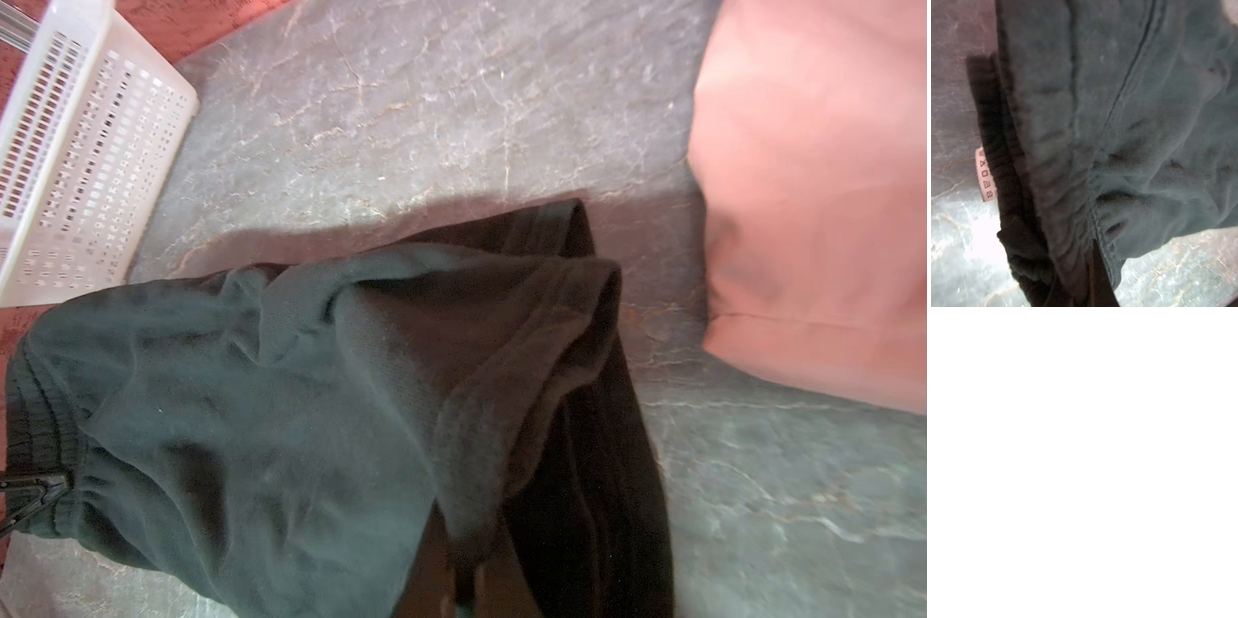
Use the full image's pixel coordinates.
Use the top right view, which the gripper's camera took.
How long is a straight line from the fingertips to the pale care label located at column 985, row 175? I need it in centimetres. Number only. 8.7
